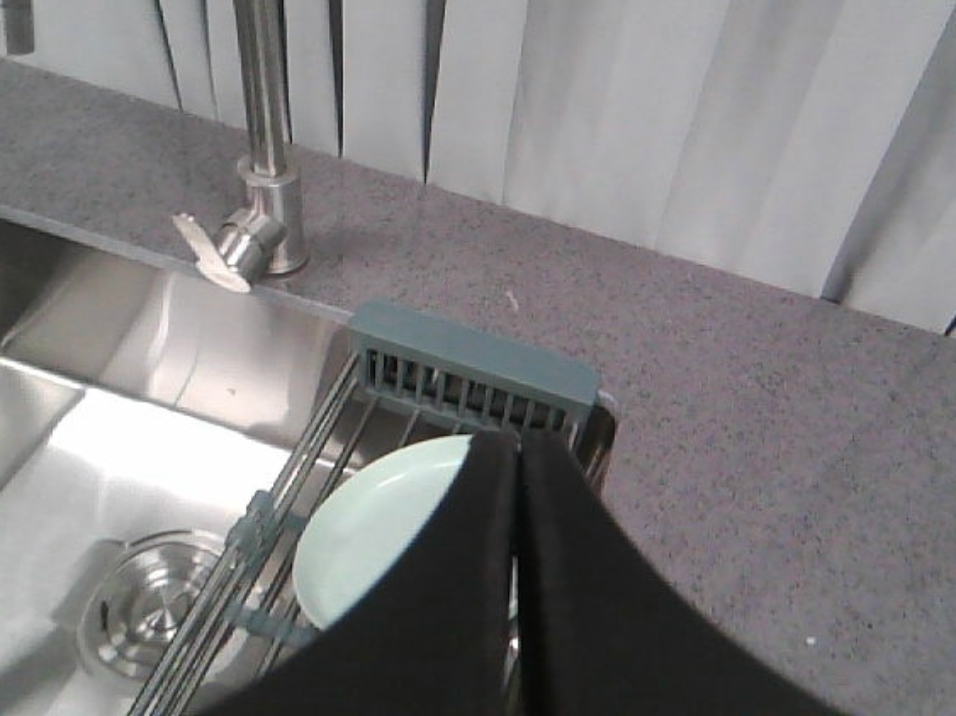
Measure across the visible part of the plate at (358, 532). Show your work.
Physical span ≈ 14.8 cm
Edges: (298, 599), (445, 436)
Span in pixels = √((445 − 298)² + (599 − 436)²) = 219 px
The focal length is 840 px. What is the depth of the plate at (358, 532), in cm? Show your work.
Distance = focal length × physical span / span in pixels = 840 × 14.8 / 219 = 56.8 cm
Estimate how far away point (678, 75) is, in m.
0.624
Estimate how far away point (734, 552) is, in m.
0.539
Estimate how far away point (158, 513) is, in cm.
70.8
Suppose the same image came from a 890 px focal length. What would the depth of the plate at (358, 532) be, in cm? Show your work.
Distance = focal length × physical span / span in pixels = 890 × 14.8 / 219 = 60.1 cm
